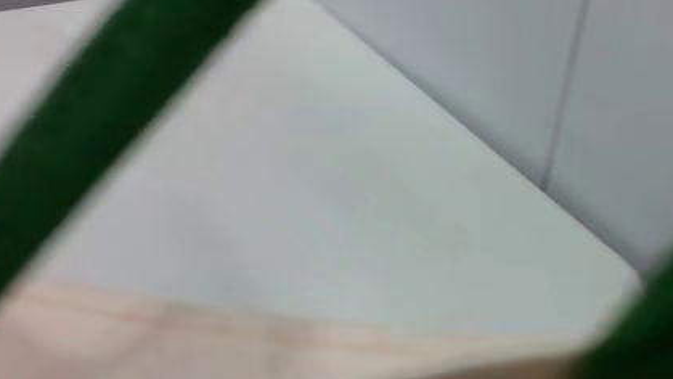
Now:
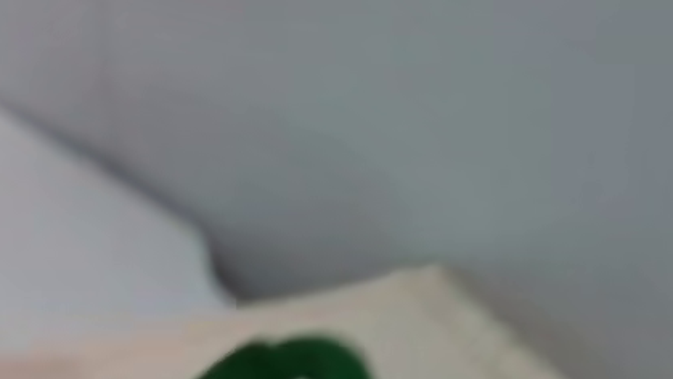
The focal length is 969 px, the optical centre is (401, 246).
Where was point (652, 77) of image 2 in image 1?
out of view
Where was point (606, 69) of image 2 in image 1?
out of view
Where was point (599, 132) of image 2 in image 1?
out of view
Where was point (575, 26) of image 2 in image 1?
out of view
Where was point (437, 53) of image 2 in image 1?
out of view
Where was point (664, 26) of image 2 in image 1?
out of view
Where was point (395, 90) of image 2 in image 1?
out of view
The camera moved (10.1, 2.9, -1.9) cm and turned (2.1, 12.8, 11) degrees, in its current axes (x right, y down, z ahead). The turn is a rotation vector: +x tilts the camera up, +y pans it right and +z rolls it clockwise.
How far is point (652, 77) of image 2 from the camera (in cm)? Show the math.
Same point in image 1: out of view, so can't triangulate
Depth by eye: about 29.4 cm
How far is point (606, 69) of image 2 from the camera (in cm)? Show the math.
Same point in image 1: out of view, so can't triangulate
Depth by eye: about 30.3 cm
